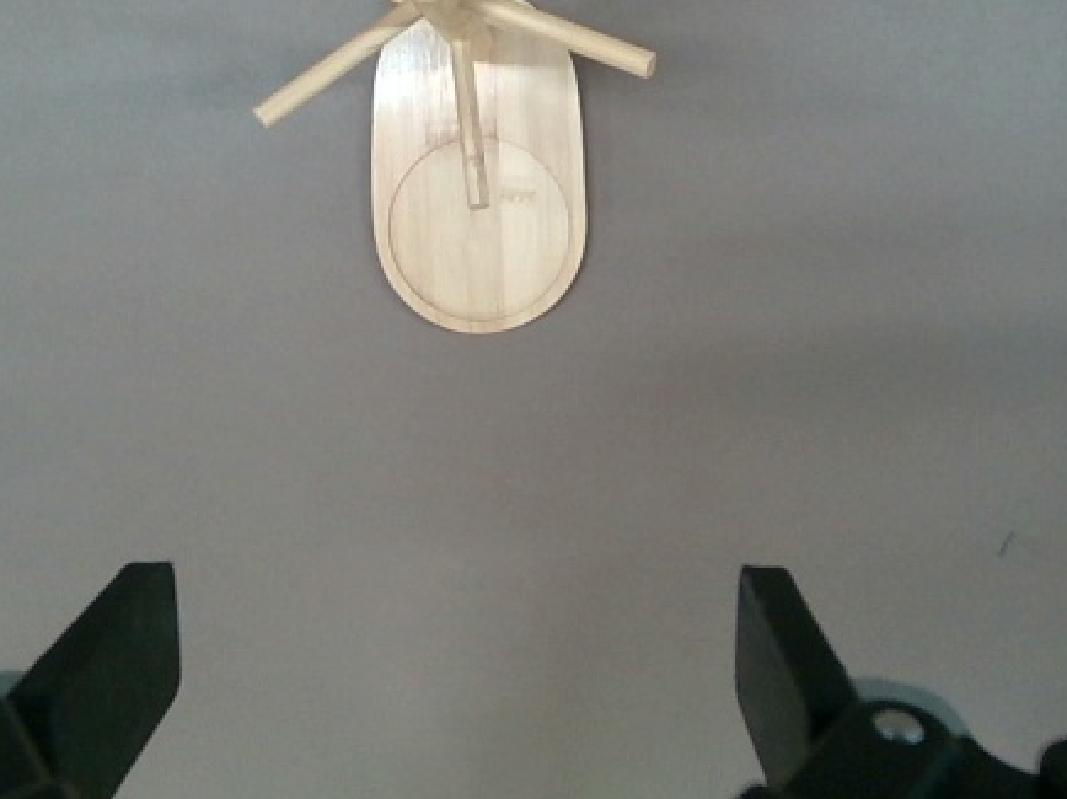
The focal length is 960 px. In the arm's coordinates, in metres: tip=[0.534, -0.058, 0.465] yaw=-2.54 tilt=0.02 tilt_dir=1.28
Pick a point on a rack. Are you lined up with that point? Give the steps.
Rack: pixel (473, 192)
Spot straight below the gripper: (510, 290)
Gap right in the picture: about -0.012 m
Gap up in the picture: about 0.069 m
Picture right, in the arm's axes = (cos(yaw), sin(yaw)) = (cos(-2.54), sin(-2.54)) = (-0.824, -0.566)
Picture up, in the arm's axes = (-sin(yaw), cos(yaw)) = (0.566, -0.824)
Move = gap right * picture right + gap up * picture up = -0.012 * (-0.824, -0.566) + 0.069 * (0.566, -0.824) = (0.049, -0.050) m
Target = tip + move = (0.534, -0.058) + (0.049, -0.050) = (0.583, -0.108) m
Distance to move = sqrt(0.049^2 + (-0.050)^2) = 0.070 m
Lined up (within 0.02 m)? 0.070 >= 0.02, so no
